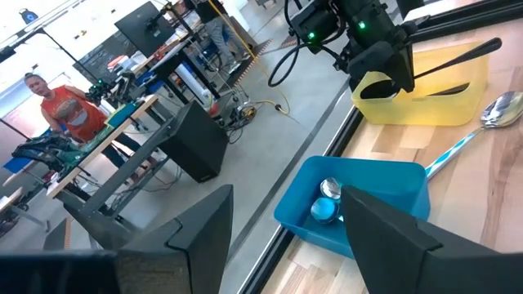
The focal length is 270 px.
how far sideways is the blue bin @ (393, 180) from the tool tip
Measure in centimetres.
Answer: 16.3 centimetres to the right
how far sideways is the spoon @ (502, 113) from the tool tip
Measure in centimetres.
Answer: 30.9 centimetres to the right
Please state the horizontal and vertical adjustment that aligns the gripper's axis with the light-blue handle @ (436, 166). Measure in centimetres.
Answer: 22.4 centimetres to the right, then 8.8 centimetres down
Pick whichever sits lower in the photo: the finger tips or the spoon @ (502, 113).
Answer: The finger tips
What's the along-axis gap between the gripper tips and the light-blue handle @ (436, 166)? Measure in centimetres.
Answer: Approx. 23.3 centimetres
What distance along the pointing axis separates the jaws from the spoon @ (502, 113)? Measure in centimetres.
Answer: Approx. 25.1 centimetres
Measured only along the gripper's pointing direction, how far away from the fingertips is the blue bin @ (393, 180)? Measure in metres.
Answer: Approx. 0.222 metres
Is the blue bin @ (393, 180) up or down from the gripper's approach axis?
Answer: Down
